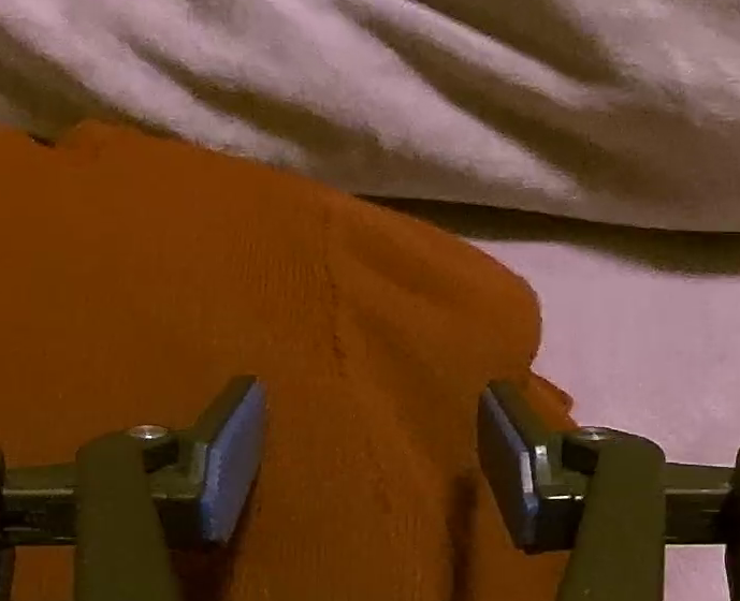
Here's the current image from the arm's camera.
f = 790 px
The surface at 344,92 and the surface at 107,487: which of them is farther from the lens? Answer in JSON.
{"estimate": "surface at 344,92"}
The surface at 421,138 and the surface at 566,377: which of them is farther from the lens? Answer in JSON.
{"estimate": "surface at 421,138"}
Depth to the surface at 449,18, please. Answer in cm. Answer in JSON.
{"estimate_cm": 30.1}
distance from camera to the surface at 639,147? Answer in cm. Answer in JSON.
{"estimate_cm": 28.8}
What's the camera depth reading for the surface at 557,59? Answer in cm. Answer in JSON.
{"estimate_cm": 28.6}
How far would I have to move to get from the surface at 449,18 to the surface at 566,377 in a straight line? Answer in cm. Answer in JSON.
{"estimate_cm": 14.8}
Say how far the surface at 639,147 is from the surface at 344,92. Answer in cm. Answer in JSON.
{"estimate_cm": 11.6}
